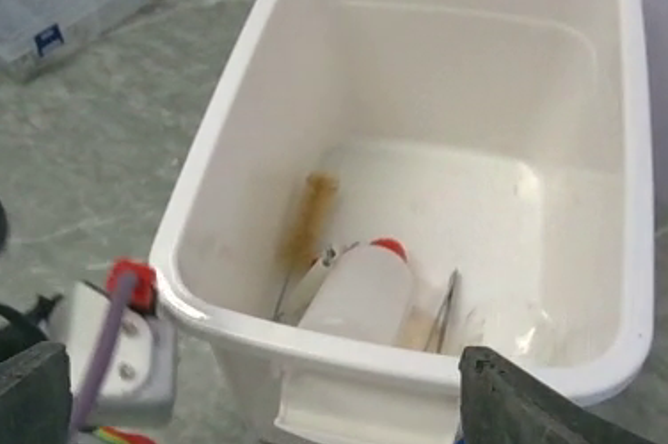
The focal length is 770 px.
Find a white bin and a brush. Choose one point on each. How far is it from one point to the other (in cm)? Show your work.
White bin: at (436, 75), depth ≈ 58.9 cm
Brush: at (322, 185), depth ≈ 59.7 cm
Difference across the image ≈ 12.0 cm
Depth difference = 59.7 - 58.9 = 0.8 cm
Distance = sqrt(difference across the image^2 + depth difference^2) = sqrt(12.0^2 + 0.8^2) = 12.0 cm
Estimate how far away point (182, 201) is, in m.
0.391
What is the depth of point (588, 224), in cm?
45.4
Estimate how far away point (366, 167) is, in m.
0.634
